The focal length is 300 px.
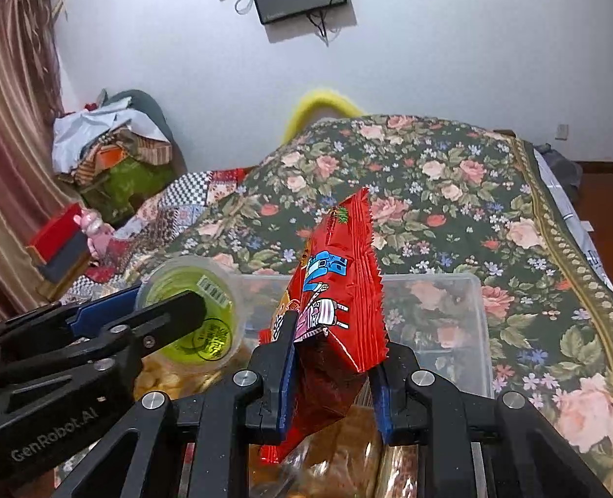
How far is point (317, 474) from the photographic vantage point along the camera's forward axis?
0.127 m

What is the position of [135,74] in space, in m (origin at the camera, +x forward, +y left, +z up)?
(1.346, 1.026, 1.009)

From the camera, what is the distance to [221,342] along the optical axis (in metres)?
0.148

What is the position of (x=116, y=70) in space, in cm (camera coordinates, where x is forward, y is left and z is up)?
(133.6, 118.9, 107.5)

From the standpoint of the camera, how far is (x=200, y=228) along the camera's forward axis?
537 mm

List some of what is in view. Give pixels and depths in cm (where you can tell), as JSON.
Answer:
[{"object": "clear bin", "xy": [435, 294]}, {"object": "red snack bag", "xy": [338, 285], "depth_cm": 9.5}]

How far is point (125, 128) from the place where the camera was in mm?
1278

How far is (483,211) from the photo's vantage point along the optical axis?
14.90 inches

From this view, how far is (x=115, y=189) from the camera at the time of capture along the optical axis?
51.53 inches

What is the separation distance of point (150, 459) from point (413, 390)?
6.6 centimetres

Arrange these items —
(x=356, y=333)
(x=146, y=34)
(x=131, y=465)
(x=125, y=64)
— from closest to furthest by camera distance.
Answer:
(x=131, y=465)
(x=356, y=333)
(x=146, y=34)
(x=125, y=64)

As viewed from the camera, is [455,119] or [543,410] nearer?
[543,410]

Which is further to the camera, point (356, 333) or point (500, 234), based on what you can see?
point (500, 234)

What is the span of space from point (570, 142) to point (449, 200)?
1.463 meters

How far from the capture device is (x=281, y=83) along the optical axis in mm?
1300

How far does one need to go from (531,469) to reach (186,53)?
174.6 cm

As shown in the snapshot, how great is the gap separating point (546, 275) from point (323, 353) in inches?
12.08

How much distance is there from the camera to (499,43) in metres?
0.913
